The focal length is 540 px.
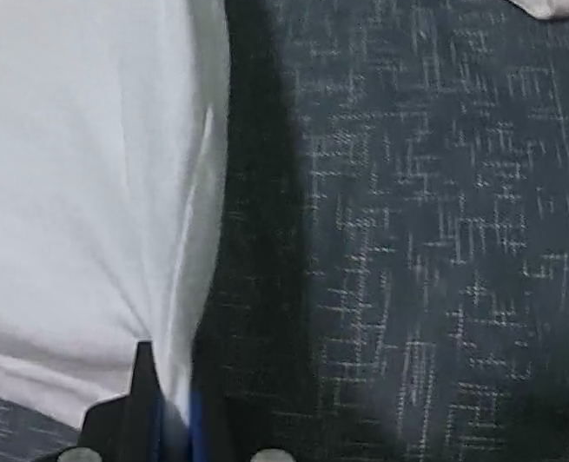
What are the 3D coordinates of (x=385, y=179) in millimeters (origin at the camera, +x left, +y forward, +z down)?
(-37, 193, -18)

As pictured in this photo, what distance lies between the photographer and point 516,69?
20.1 centimetres

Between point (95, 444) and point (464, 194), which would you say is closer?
point (95, 444)

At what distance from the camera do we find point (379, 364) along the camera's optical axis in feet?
0.555

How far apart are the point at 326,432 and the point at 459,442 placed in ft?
0.143

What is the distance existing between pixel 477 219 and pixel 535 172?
3.0cm

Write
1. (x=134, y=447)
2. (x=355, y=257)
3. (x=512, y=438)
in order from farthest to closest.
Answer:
(x=355, y=257) → (x=512, y=438) → (x=134, y=447)

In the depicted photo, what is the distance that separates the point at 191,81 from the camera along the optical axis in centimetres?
15.8

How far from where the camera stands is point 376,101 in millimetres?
208

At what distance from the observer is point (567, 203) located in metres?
0.175

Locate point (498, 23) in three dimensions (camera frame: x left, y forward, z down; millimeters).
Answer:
(-99, 212, -89)

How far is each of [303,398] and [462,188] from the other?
9.1 cm

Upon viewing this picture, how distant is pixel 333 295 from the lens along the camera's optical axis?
7.10 inches

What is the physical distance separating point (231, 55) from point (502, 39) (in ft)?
0.398

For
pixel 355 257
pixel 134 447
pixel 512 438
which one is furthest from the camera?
pixel 355 257

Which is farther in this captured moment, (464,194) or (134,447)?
(464,194)

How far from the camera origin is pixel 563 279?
16.6cm

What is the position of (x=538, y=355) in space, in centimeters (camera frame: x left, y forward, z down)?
(-8.5, 16.0, 4.0)

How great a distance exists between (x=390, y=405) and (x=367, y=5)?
17.0cm

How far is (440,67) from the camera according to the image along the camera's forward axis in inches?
8.24

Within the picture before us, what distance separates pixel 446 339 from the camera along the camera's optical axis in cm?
16.8

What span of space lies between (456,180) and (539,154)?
3.6cm

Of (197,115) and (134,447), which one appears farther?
(197,115)
